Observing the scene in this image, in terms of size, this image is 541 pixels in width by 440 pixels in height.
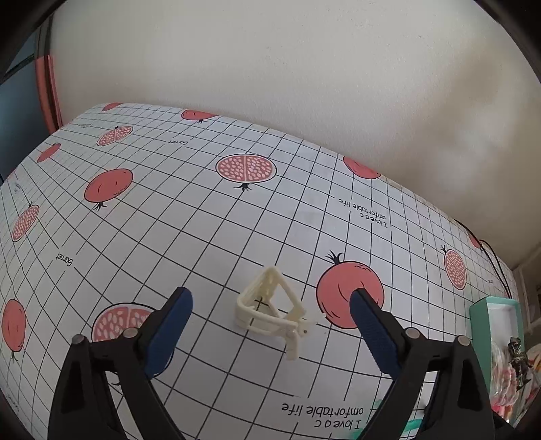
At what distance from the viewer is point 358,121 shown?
0.942 ft

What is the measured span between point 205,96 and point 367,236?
0.384 m

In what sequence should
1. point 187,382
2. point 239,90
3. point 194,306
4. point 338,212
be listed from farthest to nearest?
point 239,90 > point 338,212 > point 194,306 > point 187,382

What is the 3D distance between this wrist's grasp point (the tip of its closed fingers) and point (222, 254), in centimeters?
5.0

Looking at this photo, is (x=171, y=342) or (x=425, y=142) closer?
(x=171, y=342)

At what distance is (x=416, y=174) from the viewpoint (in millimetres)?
302

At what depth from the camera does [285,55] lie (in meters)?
0.246

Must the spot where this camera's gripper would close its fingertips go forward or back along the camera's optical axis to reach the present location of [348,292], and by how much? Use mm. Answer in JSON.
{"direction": "forward", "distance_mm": 26}

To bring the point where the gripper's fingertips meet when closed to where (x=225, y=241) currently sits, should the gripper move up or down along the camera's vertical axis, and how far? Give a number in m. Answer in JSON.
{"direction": "up", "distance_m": 0.027}

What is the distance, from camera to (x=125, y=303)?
4.70 inches

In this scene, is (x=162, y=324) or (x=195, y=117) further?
(x=195, y=117)

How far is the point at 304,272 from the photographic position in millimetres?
163

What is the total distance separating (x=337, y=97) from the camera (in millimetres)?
272

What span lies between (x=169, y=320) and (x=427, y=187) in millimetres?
430

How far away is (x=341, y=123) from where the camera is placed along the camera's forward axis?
30.1cm

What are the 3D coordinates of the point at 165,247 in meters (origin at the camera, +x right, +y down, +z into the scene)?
(-0.085, 0.012, 0.154)

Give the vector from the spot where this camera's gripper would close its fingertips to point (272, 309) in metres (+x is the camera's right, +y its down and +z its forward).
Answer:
(0.002, 0.020, 0.008)

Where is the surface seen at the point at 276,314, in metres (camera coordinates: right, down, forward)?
(0.005, 0.057, 0.137)

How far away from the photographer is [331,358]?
0.123 meters

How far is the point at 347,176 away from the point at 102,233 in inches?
11.41

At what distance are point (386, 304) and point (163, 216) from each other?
0.215 meters

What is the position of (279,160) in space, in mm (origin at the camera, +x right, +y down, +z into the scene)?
(12, -88, 248)

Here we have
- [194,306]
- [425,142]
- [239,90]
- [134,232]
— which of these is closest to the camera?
[194,306]

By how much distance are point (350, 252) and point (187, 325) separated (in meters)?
0.150

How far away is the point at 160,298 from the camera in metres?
0.129

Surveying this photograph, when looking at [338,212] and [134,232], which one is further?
[338,212]

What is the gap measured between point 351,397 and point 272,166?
244 mm
